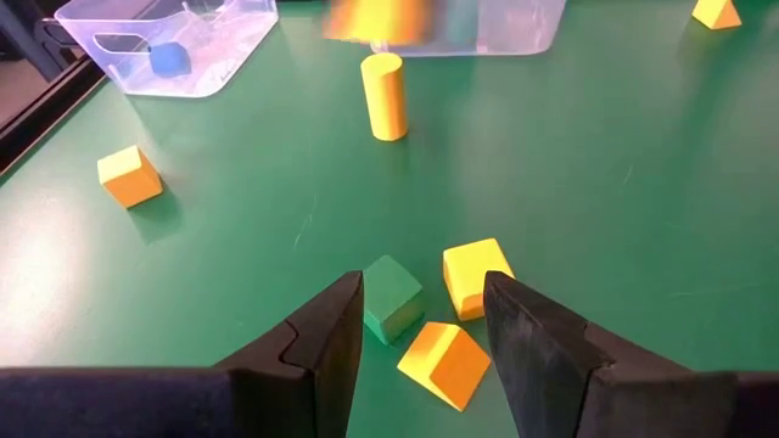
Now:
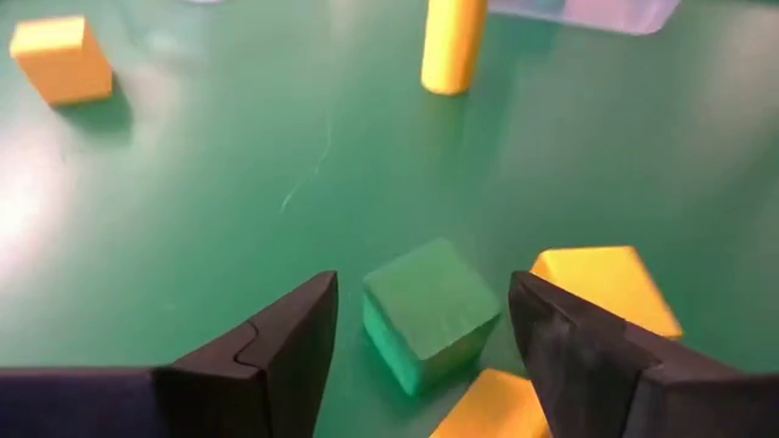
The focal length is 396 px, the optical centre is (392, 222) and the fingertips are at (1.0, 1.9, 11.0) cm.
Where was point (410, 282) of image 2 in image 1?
[372, 282]
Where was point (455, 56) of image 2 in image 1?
[390, 112]
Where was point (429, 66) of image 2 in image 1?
[374, 122]
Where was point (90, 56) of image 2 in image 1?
[147, 171]
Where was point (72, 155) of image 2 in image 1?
[148, 239]
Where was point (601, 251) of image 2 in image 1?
[478, 246]
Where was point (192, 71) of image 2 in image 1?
[210, 158]
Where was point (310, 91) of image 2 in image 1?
[296, 156]
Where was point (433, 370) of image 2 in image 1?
[395, 328]
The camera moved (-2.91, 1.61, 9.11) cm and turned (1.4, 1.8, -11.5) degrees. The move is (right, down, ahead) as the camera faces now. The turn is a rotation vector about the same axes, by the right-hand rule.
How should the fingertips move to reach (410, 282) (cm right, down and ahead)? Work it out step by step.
Match in image 1: (372, 282)
Lens distortion: small
Corrected for the turn = (372, 282) rotated by (-1.4, -1.8, 11.5) degrees = (347, 286)
Parallax in x = 347 - 410 = -63 px
Pixels from centre = 347 - 392 = -45 px
Depth = (focal length * move right - pixels from centre * move ahead) / parallax = (396 * (-2.91) - (-45) * 9.11) / (-63) = (-1152.36 - (-409.95)) / (-63) = -742.41 / (-63) = 11.8 cm
Right of the camera = (x - centre x) * depth / focal length = (410 - 392) * 11.8 / 396 = 0.5 cm
Down from the camera = (y - centre y) * depth / focal length = (282 - 222) * 11.8 / 396 = 1.8 cm
From the fingertips = (right, down, depth) - fingertips = (0.5, 1.8, 11.8) - (1.0, 1.9, 11.0) = (-0.5, -0.1, 0.8) cm
Between the fingers? maybe
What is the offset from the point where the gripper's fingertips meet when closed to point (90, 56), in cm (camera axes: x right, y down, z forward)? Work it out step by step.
Match in image 1: (147, 171)
Lens distortion: small
Corrected for the turn = (147, 171) rotated by (-1.4, -1.8, 11.5) degrees = (145, 130)
Parallax in y = 130 - 56 = 74 px
Pixels from centre = 130 - 222 = -92 px
Depth = (focal length * move down - pixels from centre * move ahead) / parallax = (396 * 1.61 - (-92) * 9.11) / 74 = (637.56 - (-838.12)) / 74 = 1475.68 / 74 = 19.9 cm
Right of the camera ≈ -15.4 cm
Down from the camera ≈ -8.5 cm
From the fingertips = (right, down, depth) - fingertips = (-15.4, -8.5, 19.9) - (1.0, 1.9, 11.0) = (-16.4, -10.4, 8.9) cm
Between the fingers? no
